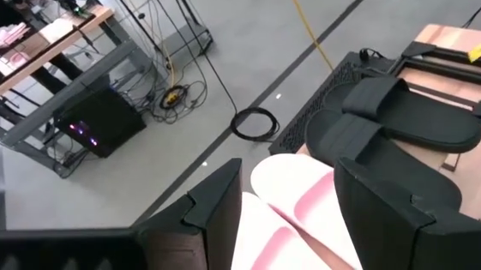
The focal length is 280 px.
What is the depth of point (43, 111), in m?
2.066
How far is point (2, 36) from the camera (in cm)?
198.4
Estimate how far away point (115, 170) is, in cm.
219.6
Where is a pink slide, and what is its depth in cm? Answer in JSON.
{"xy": [291, 178], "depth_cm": 40.1}
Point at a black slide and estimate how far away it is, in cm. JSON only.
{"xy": [422, 121], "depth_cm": 41.4}
